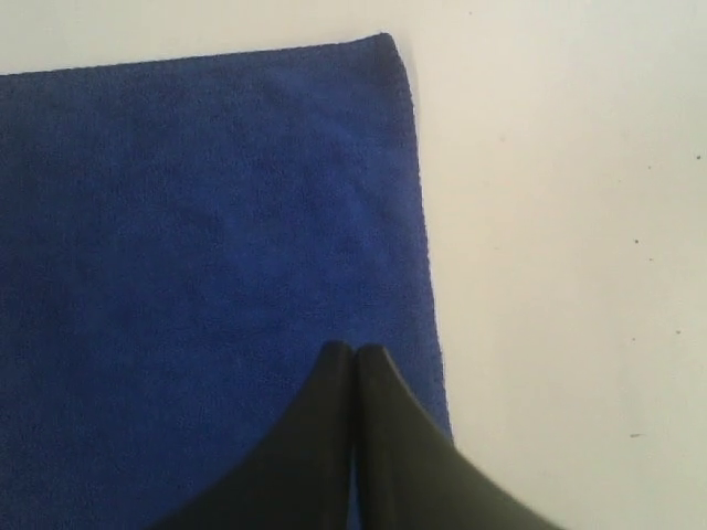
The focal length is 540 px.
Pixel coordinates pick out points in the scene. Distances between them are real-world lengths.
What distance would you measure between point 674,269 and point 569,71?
0.356 feet

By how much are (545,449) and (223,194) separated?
0.586 feet

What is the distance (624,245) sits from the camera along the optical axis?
0.843 feet

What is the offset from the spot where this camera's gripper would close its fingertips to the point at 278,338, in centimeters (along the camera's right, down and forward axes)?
(-3.1, 1.0, 11.3)

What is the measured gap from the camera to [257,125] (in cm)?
25.3

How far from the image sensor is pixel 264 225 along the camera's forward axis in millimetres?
243

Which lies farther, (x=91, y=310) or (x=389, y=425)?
(x=91, y=310)

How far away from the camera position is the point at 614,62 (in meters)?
0.277

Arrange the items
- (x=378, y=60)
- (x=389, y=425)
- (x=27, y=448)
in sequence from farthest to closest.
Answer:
(x=378, y=60), (x=27, y=448), (x=389, y=425)

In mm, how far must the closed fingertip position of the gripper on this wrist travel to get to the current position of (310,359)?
115

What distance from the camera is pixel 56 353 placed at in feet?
0.740

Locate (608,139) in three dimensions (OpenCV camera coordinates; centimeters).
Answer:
(12.5, -5.0, 26.8)

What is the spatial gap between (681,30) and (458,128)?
13.2cm

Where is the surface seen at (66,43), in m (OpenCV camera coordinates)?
(-0.133, -0.092, 0.256)

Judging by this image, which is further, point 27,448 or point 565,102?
point 565,102

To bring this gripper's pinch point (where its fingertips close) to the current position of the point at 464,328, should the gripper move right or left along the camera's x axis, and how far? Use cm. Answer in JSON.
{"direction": "right", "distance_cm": 5.0}

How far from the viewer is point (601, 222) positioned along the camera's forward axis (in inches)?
10.18

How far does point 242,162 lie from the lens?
0.249 meters

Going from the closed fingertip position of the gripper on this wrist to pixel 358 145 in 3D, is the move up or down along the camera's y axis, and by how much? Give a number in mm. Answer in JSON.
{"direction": "up", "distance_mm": 77}

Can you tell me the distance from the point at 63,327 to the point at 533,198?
215 mm

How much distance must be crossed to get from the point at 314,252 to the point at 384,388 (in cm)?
15.0

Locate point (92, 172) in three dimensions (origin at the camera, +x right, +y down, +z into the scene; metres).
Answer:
(-0.115, -0.031, 0.243)

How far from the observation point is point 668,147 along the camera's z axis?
26.9 centimetres

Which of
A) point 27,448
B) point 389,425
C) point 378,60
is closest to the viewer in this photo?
point 389,425

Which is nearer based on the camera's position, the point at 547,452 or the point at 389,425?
the point at 389,425

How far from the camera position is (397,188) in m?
0.252

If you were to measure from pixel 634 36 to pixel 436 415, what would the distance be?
0.704ft
